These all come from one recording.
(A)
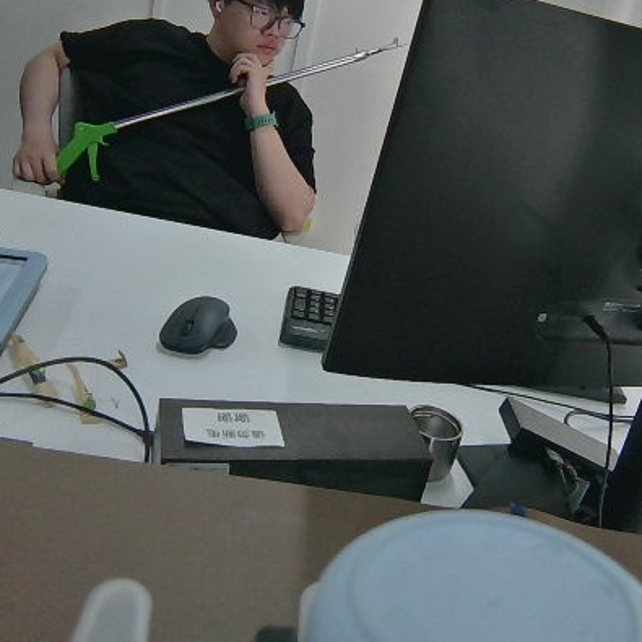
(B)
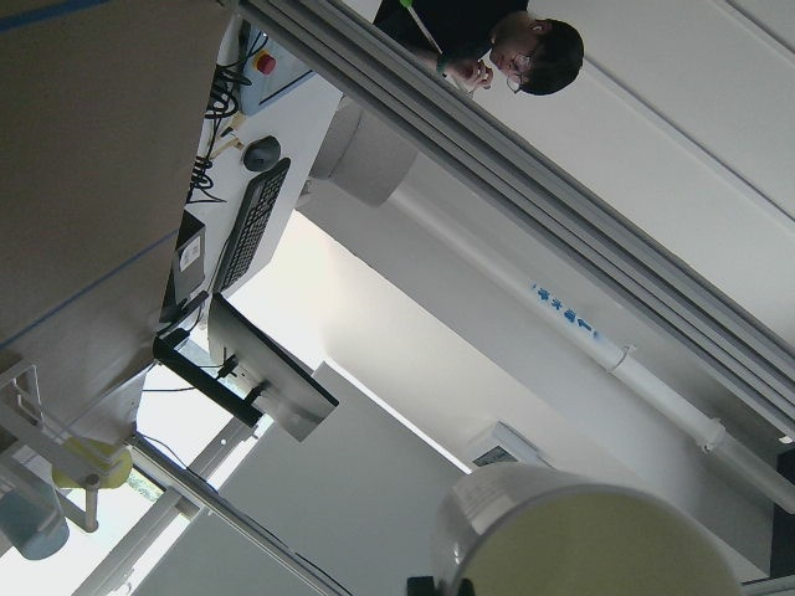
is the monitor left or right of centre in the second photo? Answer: Left
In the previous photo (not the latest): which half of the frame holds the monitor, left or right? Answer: Right
